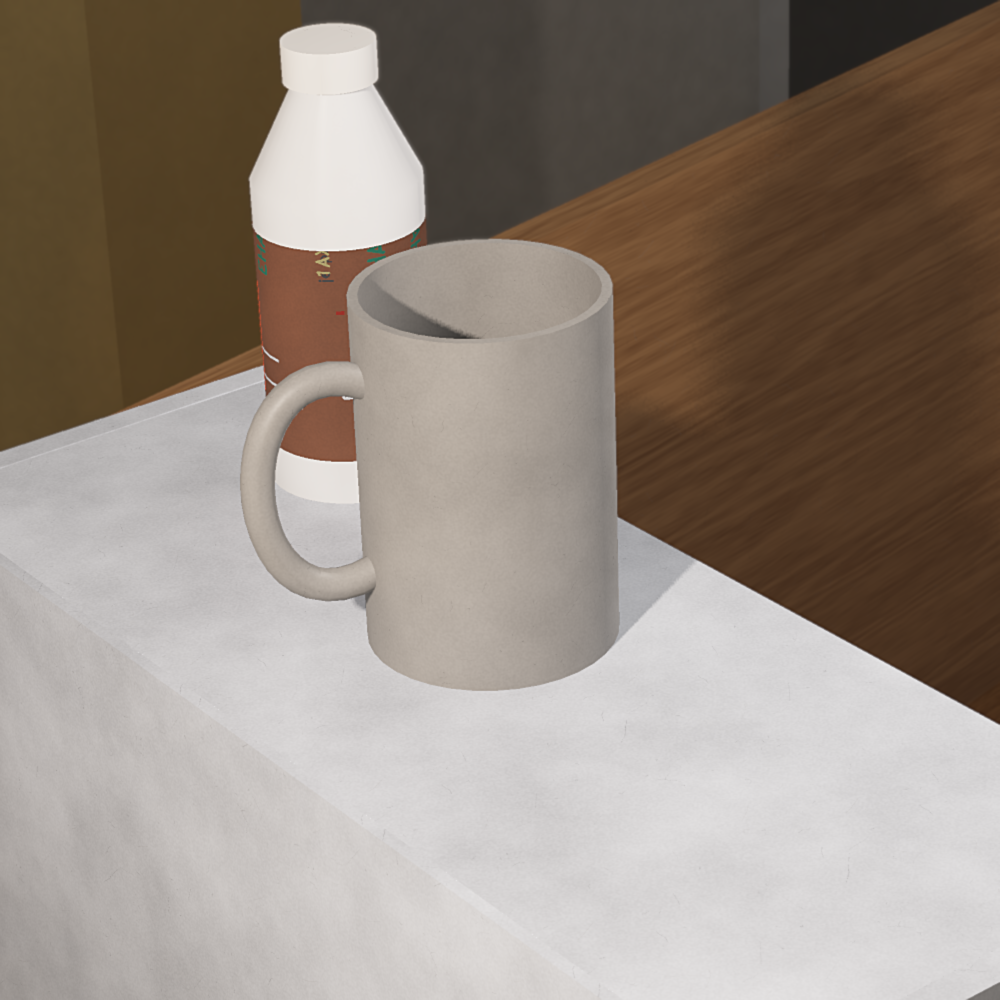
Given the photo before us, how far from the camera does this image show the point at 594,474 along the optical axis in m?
0.907

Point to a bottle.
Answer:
(326, 233)

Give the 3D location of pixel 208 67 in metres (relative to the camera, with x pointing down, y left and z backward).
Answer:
(-0.313, 0.211, -2.299)

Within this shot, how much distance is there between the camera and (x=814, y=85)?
3143mm

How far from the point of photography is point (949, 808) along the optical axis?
85.6 centimetres

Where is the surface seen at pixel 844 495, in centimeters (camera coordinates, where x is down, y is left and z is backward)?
(-0.3, -20.1, -185.2)

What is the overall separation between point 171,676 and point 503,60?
4103 mm

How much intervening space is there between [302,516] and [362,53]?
0.151m

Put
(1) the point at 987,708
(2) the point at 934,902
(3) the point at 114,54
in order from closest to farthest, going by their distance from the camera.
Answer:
1. (2) the point at 934,902
2. (1) the point at 987,708
3. (3) the point at 114,54

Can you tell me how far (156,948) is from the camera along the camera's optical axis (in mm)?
993

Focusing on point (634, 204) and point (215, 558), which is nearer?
point (215, 558)

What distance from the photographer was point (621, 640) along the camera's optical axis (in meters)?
0.944

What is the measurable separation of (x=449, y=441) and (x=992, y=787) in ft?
0.580

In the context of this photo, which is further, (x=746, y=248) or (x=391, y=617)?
(x=746, y=248)

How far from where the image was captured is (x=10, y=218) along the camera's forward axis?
2.335 meters

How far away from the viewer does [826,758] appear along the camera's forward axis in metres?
0.881

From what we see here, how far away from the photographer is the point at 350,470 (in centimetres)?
102.6

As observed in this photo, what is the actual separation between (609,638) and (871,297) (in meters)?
0.909
